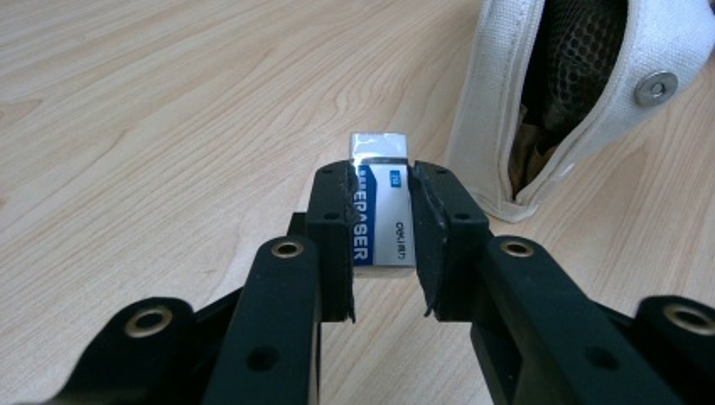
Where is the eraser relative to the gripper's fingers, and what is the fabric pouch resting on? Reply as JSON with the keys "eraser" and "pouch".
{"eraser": "between the gripper's fingers", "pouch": "on the wood-grain surface"}
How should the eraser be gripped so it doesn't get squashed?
Gently, by its two long sides.
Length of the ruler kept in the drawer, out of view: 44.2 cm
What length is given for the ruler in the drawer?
44.2 cm
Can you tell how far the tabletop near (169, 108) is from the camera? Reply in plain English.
Relative to the camera, the tabletop near (169, 108) sits at a depth of 8.6in.
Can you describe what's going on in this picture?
A black two-fingered gripper is holding a small eraser in a blue and white sleeve above a light wood-grain surface. To the upper right there is an open white fabric pouch with a metal snap and dark mesh visible inside.
